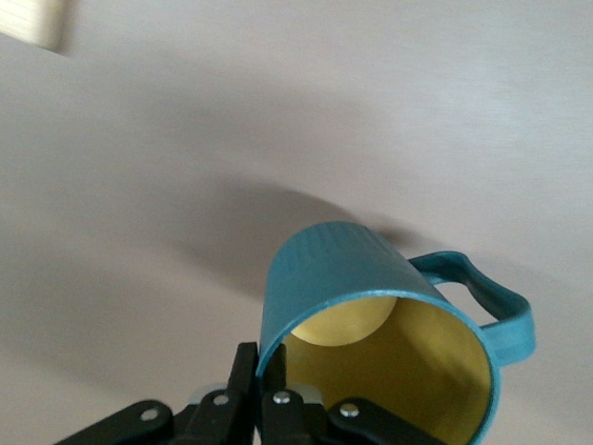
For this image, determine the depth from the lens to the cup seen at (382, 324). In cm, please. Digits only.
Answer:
22
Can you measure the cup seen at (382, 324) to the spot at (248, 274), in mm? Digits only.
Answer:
101
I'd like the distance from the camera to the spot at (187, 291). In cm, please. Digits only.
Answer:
29
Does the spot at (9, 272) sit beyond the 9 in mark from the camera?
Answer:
yes
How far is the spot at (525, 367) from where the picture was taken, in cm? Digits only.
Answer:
27
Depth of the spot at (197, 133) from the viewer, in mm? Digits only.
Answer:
260
